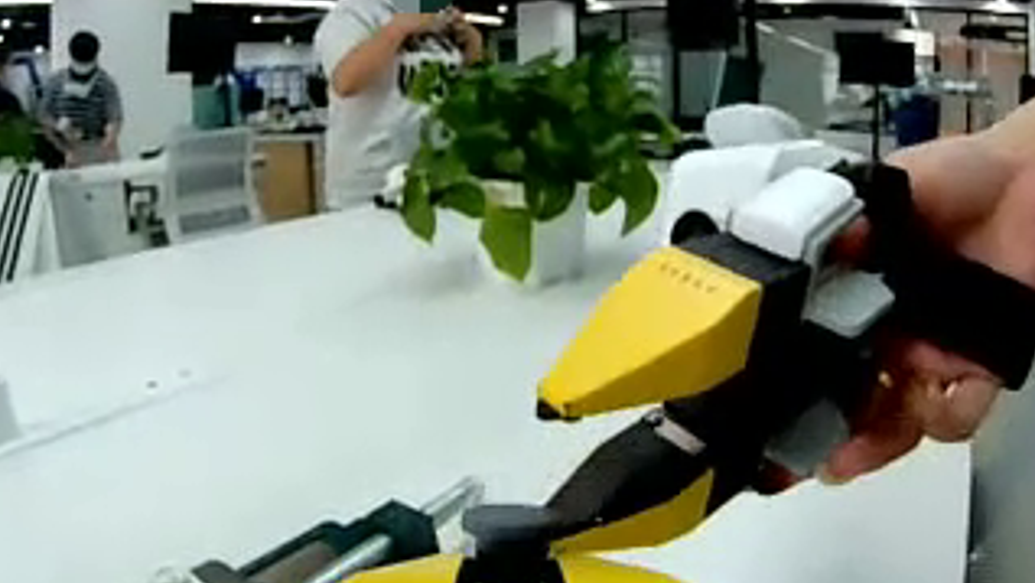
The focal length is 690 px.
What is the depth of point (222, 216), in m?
3.08
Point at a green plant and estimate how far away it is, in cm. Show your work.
Pixel: (548, 125)
Edges: (408, 179), (647, 153)
Apparent size = √((647 - 408)² + (179 - 153)²) = 240 px
True size ≈ 28.6 cm
Depth = focal length × true size / apparent size = 690 × 28.6 / 240 = 82.2 cm
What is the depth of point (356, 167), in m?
1.58
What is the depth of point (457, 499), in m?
0.33
